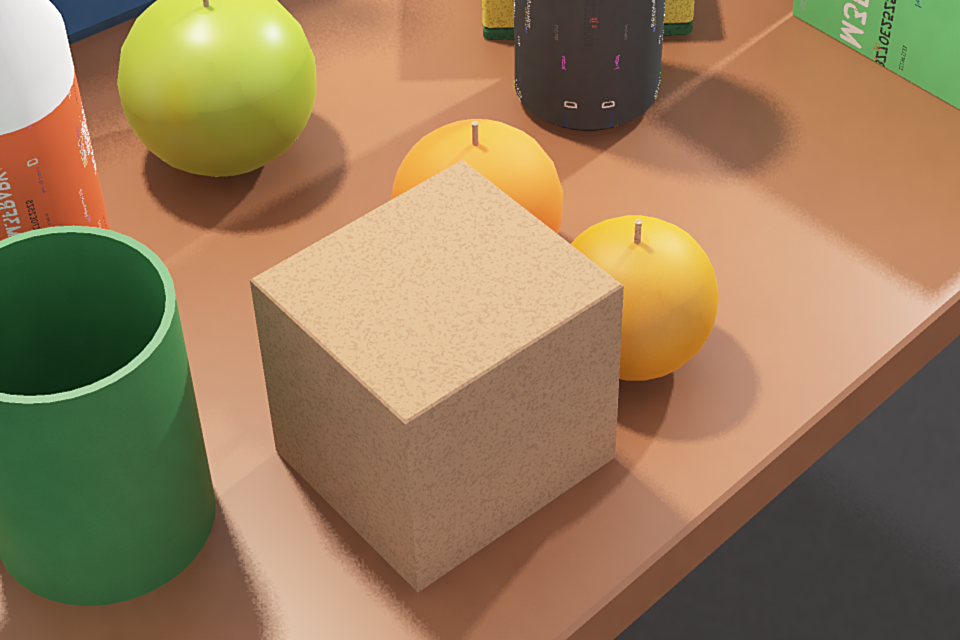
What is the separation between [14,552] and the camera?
2.061 ft

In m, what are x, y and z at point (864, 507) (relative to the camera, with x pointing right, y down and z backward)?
(0.358, 0.175, -1.735)

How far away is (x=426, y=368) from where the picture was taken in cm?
58.9

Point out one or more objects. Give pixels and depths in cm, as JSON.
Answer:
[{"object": "box", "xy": [441, 369], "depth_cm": 58.9}]

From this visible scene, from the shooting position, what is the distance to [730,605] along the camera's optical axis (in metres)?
1.66

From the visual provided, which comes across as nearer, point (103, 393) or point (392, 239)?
point (103, 393)

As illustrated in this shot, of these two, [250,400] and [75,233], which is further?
[250,400]

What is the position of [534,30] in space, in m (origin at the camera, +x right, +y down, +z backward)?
(0.023, -0.120, -0.772)

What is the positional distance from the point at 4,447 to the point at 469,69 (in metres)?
0.33

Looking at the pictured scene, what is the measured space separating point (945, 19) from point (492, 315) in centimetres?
29.5

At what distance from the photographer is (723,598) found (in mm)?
1667

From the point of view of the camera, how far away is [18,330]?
25.04 inches

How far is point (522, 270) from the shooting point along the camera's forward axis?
619 millimetres

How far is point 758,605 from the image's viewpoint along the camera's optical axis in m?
1.66

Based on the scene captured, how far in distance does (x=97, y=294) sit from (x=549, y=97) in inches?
9.43

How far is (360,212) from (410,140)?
49mm

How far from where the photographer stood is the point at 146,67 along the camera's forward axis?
742 mm
